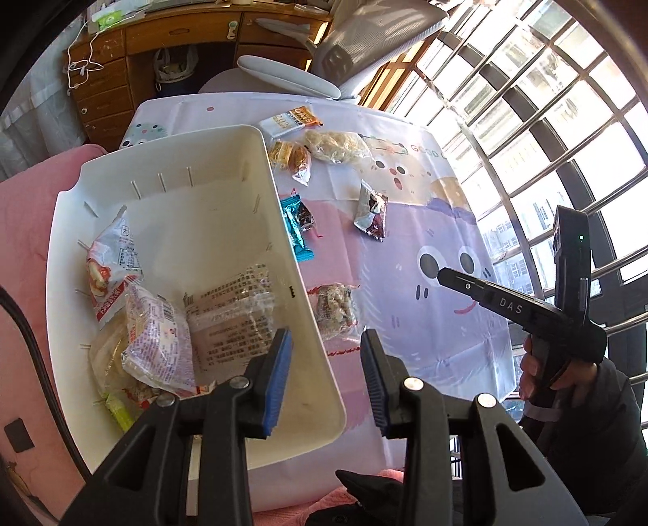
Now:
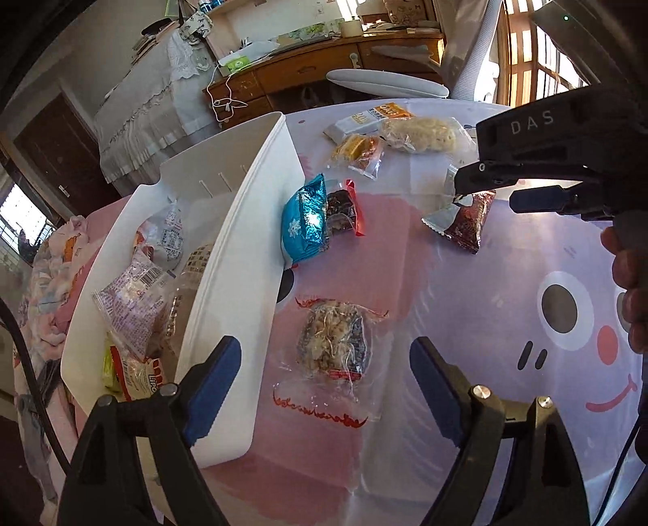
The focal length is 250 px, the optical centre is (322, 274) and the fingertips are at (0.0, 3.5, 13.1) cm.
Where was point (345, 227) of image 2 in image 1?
[305, 230]
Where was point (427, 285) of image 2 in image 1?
[363, 264]
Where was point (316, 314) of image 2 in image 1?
[327, 296]
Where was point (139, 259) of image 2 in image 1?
[147, 295]
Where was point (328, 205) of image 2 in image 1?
[300, 217]
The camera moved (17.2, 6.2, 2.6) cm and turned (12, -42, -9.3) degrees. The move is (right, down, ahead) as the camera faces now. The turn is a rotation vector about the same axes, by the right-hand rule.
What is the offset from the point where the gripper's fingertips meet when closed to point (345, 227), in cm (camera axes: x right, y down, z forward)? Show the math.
In image 1: (305, 230)
Lens distortion: small
Without the rotation = (305, 230) rotated by (-12, 42, 9.3) degrees = (522, 296)
Disparity in x = 522 - 345 = 177 px
Pixels from centre = 522 - 322 = 200 px
Depth = (focal length * move right - pixels from centre * move ahead) / disparity = (250 * 17.2 - 200 * 2.6) / 177 = (4300 - 520) / 177 = 3780 / 177 = 21.4 cm
Right of the camera = (x - centre x) * depth / focal length = (345 - 322) * 21.4 / 250 = 2.0 cm
Down from the camera = (y - centre y) * depth / focal length = (227 - 274) * 21.4 / 250 = -4.0 cm
Offset = (right, down, depth) - fingertips = (2.0, -4.0, 21.4) - (0.0, 3.5, 13.1) = (2.0, -7.5, 8.3) cm
Between the fingers? no
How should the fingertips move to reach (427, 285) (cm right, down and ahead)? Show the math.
In image 1: (363, 264)
Lens distortion: small
Without the rotation = (363, 264) rotated by (-12, 42, 9.3) degrees = (635, 362)
Disparity in x = 635 - 427 = 208 px
Pixels from centre = 635 - 322 = 313 px
Depth = (focal length * move right - pixels from centre * move ahead) / disparity = (250 * 17.2 - 313 * 2.6) / 208 = (4300 - 813.8) / 208 = 3486.2 / 208 = 16.8 cm
Right of the camera ≈ 7.5 cm
Down from the camera ≈ 0.8 cm
Offset = (right, down, depth) - fingertips = (7.5, 0.8, 16.8) - (0.0, 3.5, 13.1) = (7.5, -2.7, 3.7) cm
Between the fingers? no
